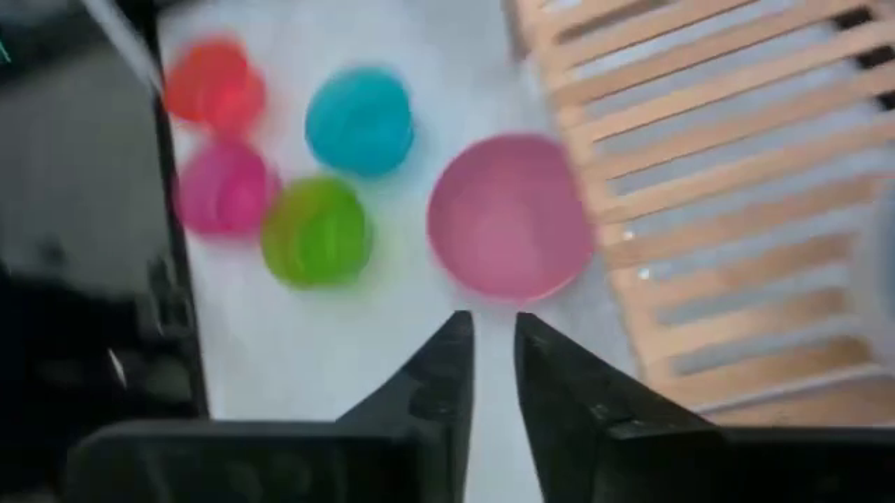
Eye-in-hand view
| the lime green bowl near (318, 229) est. width | 126 mm |
| the lime green bowl near (318, 229) depth (from camera) | 503 mm |
| measured depth of the pale pink bowl near (511, 236) | 466 mm |
